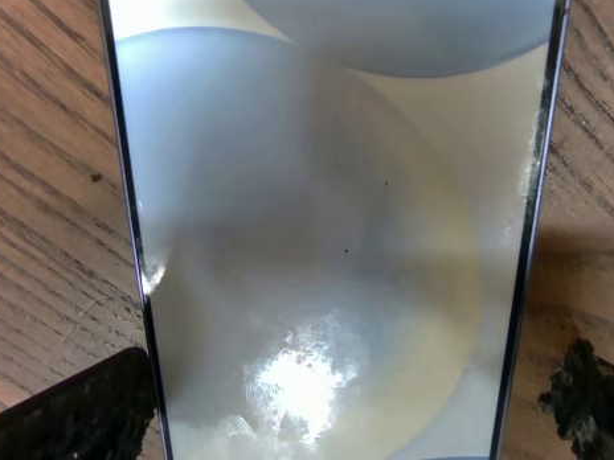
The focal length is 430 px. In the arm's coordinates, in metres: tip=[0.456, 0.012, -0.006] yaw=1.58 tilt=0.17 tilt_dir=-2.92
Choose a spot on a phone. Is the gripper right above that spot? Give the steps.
Phone: pixel (334, 107)
Spot straight below the gripper: (359, 374)
Offset right in the image ≈ -0.004 m
Offset up in the image ≈ 0.058 m
Image right, in the arm's axes = (cos(yaw), sin(yaw)) = (cos(1.58), sin(1.58)) = (-0.009, 1.000)
Image up, in the arm's axes = (-sin(yaw), cos(yaw)) = (-1.000, -0.009)
Move = offset right × image right + offset up × image up = -0.004 × (-0.009, 1.000) + 0.058 × (-1.000, -0.009) = (-0.058, -0.005) m
Target = tip + move = (0.456, 0.012) + (-0.058, -0.005) = (0.398, 0.007) m
Distance to move = √((-0.058)² + (-0.005)²) = 0.058 m
Lined up (within 0.02 m)? 0.058 ≥ 0.02, so no
